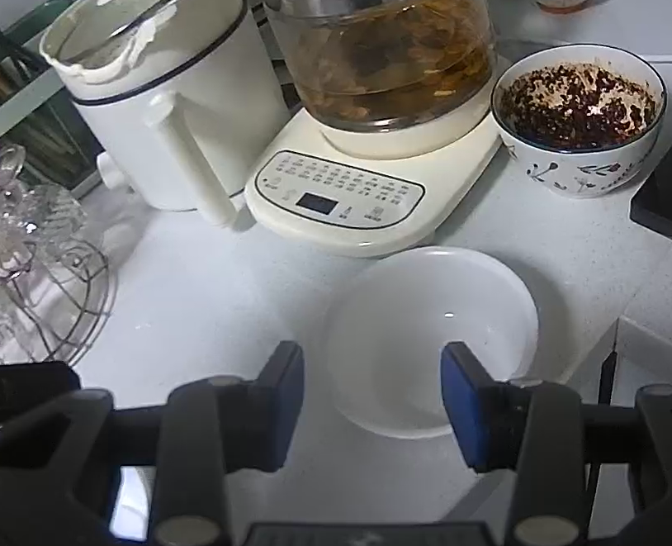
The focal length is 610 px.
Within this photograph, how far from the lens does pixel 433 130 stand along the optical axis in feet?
1.356

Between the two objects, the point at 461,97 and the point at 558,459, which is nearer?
the point at 558,459

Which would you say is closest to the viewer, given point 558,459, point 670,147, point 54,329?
point 558,459

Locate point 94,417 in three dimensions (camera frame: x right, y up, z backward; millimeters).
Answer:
(-35, -22, -83)

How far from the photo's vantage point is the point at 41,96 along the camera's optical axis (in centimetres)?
52.3

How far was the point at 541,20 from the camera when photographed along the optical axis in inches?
21.85

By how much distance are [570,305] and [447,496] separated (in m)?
0.139

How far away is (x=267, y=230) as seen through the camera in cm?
48.4

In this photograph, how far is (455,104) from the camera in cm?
40.4

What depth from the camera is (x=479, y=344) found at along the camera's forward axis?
0.356 metres

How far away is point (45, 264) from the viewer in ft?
1.480

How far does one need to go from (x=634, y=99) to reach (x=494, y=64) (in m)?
0.107

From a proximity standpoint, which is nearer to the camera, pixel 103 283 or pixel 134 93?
pixel 134 93

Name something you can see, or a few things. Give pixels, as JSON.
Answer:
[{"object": "glass tea maker", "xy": [376, 30]}, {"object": "empty white bowl", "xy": [430, 335]}, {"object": "white plate", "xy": [133, 492]}]

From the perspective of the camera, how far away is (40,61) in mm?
527

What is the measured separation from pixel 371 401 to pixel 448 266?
0.090 metres

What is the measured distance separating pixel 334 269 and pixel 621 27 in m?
0.370

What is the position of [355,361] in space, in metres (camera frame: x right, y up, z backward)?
(0.011, -0.051, -0.354)
